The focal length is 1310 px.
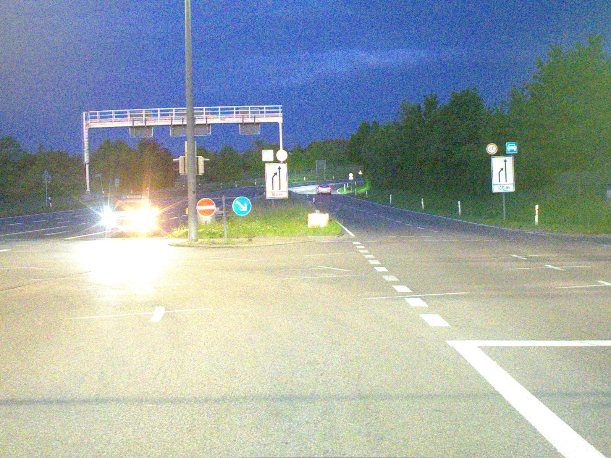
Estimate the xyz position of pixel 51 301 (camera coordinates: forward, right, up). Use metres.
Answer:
(19.84, -3.83, -1.09)

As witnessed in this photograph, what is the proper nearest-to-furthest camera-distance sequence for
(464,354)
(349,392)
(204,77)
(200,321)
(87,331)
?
1. (349,392)
2. (464,354)
3. (87,331)
4. (200,321)
5. (204,77)

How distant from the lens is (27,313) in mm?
17688

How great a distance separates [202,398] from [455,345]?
166 inches

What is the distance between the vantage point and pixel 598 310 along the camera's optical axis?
18.0 metres

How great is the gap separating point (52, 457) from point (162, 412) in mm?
1734

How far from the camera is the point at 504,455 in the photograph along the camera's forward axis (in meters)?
7.93

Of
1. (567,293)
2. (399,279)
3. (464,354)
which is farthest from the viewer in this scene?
(399,279)

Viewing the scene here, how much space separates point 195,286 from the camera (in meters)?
23.5

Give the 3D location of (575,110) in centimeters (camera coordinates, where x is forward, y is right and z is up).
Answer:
(7005, 1448, 631)

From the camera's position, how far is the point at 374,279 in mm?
24649

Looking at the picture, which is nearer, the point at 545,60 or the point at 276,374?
the point at 276,374

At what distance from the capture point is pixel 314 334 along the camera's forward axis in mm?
14820

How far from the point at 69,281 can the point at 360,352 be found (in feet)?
41.0

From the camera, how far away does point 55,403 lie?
9.78 meters

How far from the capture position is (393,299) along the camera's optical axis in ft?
65.4

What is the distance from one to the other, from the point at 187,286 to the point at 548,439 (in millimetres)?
15576

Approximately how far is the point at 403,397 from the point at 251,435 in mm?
1957

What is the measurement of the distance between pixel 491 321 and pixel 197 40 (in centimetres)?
2873

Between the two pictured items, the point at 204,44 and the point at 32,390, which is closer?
the point at 32,390

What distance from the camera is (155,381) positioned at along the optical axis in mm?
11113

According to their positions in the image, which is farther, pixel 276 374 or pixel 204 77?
pixel 204 77

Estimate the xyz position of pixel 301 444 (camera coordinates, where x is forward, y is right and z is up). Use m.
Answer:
(8.22, -0.02, -1.35)
